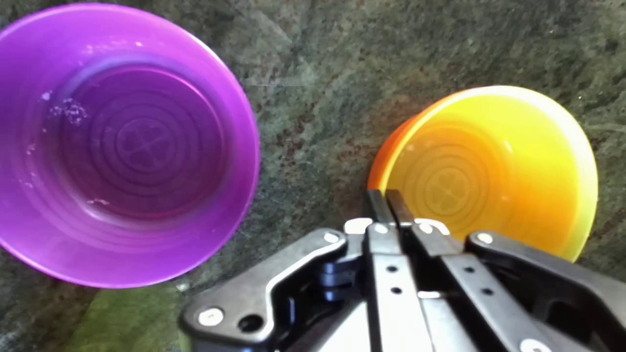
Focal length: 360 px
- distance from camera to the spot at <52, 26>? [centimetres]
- Looks like 14.4cm.
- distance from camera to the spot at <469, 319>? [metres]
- Approximately 0.084m.
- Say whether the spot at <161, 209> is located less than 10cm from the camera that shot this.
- no
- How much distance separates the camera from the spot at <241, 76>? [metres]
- The camera is 0.198m from the spot at <241, 76>.
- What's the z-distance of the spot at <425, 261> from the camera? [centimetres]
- 11.1cm or so.
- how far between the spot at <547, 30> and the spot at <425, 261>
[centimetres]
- I'd say 19.7cm.
